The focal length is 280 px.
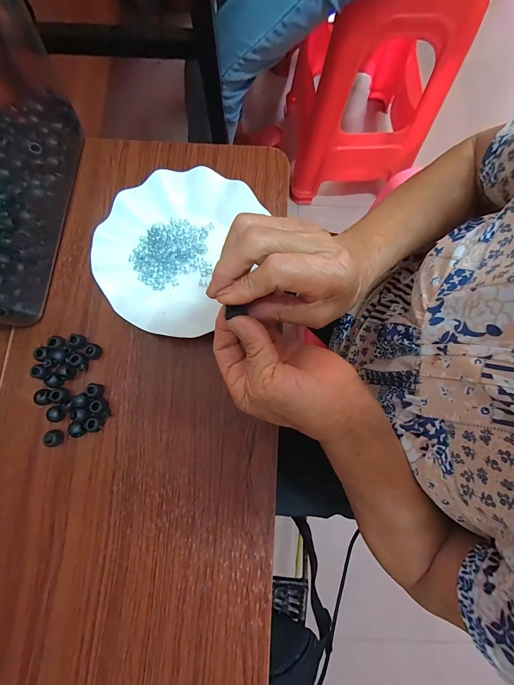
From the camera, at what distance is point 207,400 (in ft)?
0.941

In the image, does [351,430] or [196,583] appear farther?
[196,583]

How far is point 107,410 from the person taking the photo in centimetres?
28.4

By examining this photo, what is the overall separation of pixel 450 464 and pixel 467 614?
10.2 cm

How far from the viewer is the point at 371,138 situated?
0.738 m

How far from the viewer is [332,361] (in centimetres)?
20.7

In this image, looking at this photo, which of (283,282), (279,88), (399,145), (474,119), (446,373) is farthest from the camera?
(474,119)

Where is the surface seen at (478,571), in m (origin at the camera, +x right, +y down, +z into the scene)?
(0.155, 0.161, 0.198)

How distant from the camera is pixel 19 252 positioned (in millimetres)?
269

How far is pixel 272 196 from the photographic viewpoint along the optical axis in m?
0.335

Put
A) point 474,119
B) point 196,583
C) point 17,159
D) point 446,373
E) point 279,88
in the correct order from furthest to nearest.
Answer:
point 474,119 → point 279,88 → point 17,159 → point 196,583 → point 446,373

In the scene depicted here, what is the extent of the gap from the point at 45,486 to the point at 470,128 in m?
2.371

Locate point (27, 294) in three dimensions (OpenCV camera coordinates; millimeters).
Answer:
(-230, -48, 284)

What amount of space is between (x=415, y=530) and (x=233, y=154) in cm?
42.7

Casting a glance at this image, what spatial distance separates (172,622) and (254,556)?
9.0cm

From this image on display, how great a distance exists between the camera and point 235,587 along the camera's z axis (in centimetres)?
25.4

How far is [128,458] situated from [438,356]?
29.1 centimetres

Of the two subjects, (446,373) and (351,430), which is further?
(446,373)

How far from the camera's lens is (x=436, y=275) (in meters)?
0.227

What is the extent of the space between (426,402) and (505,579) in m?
0.114

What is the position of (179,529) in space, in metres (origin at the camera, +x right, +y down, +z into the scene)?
(-0.074, 0.177, 0.267)

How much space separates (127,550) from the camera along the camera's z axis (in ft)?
0.860

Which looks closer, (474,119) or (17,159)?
(17,159)
